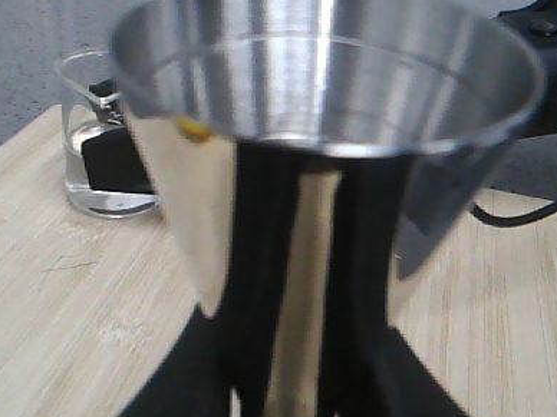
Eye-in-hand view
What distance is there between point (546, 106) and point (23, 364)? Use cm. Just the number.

22.8

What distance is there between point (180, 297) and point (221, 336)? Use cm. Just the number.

19.3

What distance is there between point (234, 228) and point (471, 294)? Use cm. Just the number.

23.8

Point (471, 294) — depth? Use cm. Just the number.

29.1

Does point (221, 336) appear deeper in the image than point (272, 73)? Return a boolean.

false

